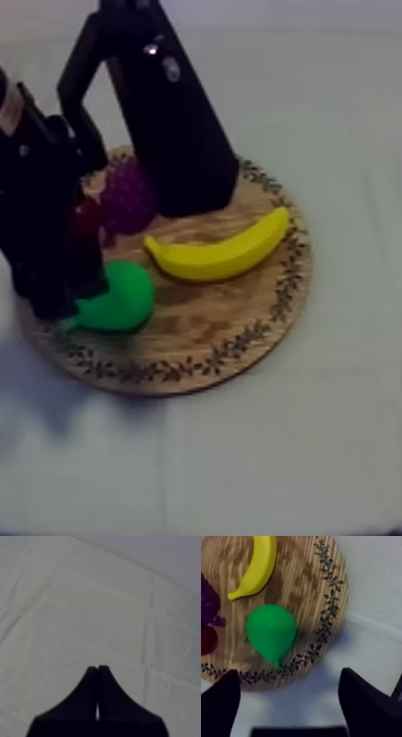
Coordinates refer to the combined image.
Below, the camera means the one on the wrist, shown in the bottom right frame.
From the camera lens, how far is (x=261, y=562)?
11.01 inches

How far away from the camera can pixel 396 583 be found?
0.305 m

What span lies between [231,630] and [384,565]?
27.2 cm

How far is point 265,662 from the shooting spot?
0.331 m

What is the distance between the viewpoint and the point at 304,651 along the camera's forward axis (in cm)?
32.3

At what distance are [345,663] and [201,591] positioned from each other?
25.2cm

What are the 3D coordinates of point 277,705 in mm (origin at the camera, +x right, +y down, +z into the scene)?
(-41, 122, 348)

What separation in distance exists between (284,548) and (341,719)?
0.309 meters

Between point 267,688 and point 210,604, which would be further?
point 267,688

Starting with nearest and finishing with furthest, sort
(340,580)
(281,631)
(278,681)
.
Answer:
(281,631) → (340,580) → (278,681)

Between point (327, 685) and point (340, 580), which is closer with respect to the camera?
point (340, 580)

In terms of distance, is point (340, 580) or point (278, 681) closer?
point (340, 580)

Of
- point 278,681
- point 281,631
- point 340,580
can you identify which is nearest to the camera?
point 281,631

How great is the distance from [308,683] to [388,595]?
0.197m

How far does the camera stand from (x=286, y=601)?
12.49 inches

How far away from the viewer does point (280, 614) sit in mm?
271

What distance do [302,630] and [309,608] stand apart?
36mm

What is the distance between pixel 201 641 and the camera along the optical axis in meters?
0.288

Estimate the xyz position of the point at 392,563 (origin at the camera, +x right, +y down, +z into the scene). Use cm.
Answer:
(15.1, -11.8, 30.0)

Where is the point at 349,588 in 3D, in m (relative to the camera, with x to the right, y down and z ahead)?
(0.075, -0.074, 0.310)

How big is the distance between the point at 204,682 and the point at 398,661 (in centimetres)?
34.7

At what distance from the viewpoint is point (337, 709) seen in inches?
13.63

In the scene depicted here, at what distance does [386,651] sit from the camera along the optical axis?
32.5 centimetres
